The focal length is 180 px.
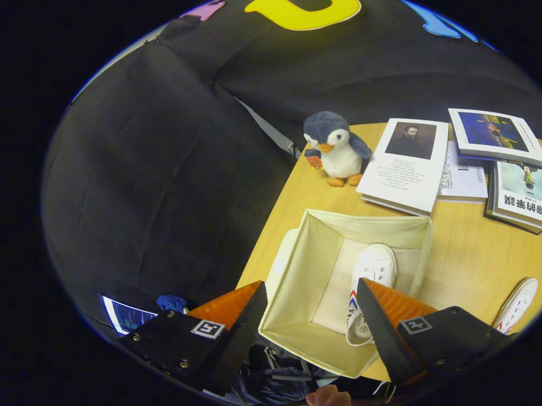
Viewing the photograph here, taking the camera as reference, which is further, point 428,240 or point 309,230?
point 309,230

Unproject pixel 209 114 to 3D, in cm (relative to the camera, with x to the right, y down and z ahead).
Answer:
(-31.2, -46.8, 75.1)

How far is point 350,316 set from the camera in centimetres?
24.6

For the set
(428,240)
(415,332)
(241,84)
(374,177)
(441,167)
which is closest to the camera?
(415,332)

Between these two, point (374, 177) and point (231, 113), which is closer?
point (374, 177)

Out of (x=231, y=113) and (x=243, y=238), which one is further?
(x=243, y=238)

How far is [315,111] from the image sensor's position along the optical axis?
0.639 meters

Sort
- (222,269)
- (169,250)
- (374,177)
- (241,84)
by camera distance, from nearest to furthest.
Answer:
(374,177) → (241,84) → (169,250) → (222,269)

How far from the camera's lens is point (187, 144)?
0.739 m

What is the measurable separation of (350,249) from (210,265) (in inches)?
30.63

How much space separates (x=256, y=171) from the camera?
0.946 metres

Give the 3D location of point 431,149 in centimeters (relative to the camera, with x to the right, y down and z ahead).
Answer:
(32.1, -13.8, 26.3)

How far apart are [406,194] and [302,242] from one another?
21.3 cm

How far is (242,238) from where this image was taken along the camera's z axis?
0.985 m

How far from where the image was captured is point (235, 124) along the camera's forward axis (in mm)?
831

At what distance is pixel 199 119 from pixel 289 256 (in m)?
0.797

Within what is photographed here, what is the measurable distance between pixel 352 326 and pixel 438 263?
0.209 m

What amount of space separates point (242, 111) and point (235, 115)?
4.5cm

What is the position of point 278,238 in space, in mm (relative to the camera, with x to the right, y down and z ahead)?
(19, 120, 545)

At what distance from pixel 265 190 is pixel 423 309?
95.9cm

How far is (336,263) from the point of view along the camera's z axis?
1.204 ft

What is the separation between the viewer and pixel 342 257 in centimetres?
36.5

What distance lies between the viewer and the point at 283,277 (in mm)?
260
